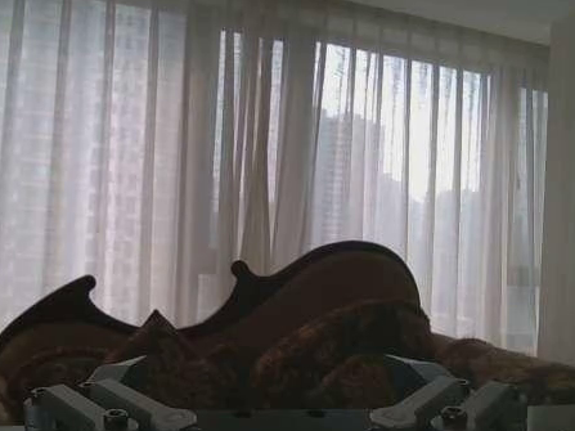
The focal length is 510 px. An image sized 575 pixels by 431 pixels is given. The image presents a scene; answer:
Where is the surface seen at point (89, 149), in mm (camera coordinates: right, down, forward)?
(-907, -302, 2261)

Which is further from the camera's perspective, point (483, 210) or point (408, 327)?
point (483, 210)

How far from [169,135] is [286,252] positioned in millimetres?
825

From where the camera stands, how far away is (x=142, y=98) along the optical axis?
2366mm

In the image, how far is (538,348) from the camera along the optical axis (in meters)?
2.53

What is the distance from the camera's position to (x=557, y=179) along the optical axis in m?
2.54

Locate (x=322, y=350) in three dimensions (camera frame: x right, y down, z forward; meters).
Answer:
(0.114, 0.454, 1.693)

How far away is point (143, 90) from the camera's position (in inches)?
93.33

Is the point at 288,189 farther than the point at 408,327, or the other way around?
the point at 288,189

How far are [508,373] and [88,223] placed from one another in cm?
177.3

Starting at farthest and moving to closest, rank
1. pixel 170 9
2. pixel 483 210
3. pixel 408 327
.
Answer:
pixel 483 210, pixel 170 9, pixel 408 327

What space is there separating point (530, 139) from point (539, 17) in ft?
2.75

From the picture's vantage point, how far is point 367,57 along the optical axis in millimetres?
2871

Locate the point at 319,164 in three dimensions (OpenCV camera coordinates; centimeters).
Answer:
(16.2, -27.0, 272.3)

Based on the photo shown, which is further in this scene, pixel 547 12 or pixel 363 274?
pixel 547 12

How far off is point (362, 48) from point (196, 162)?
44.97 inches

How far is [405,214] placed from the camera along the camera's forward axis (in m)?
2.90

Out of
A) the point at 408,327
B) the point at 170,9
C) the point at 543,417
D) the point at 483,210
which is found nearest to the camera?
the point at 543,417

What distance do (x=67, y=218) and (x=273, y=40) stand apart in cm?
136.1

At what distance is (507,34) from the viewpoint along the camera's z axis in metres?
2.89

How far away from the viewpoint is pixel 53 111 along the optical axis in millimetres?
2209

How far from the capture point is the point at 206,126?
8.125ft

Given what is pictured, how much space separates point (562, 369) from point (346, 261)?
80.9 cm
